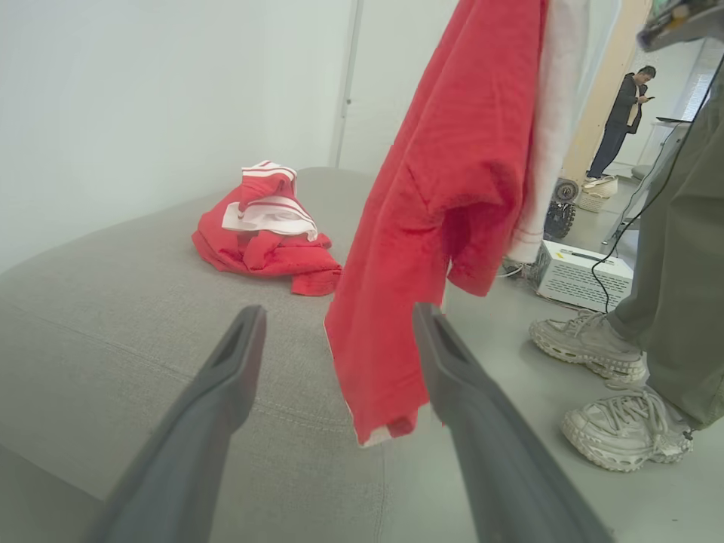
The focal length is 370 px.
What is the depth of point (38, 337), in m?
0.367
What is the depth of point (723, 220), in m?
0.534
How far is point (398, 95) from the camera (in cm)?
144.4
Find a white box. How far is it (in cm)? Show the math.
Location: (583, 274)
Edge pixels: (570, 304), (585, 250)
Apparent span = sqrt((585 - 570)^2 + (304 - 250)^2) = 56 px
Actual span: about 20.1 cm
Distance from the camera = focal length * actual span / apparent span = 370 * 20.1 / 56 = 132.8 cm
